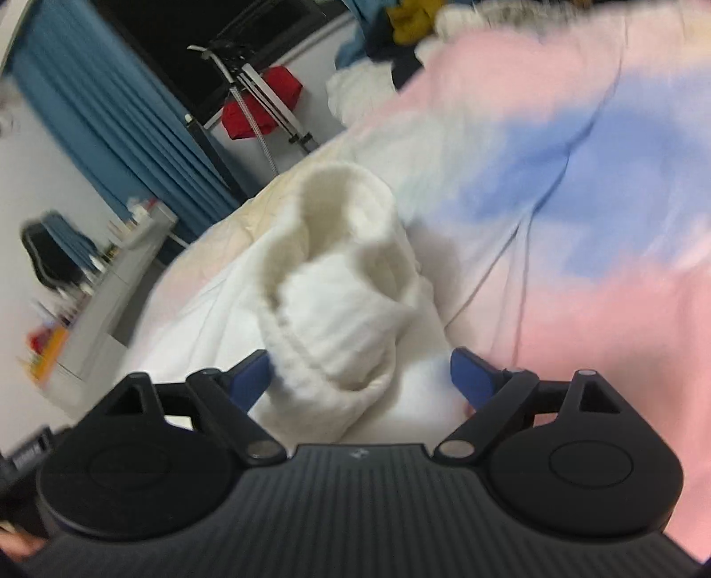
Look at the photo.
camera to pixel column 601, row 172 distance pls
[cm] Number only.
17

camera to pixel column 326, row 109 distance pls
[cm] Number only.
153

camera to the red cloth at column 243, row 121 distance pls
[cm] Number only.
132

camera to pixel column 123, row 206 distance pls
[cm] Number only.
178

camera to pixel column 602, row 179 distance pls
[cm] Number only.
17

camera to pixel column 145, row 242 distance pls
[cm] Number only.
150

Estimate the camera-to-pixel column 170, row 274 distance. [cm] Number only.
61

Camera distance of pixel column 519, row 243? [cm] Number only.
19

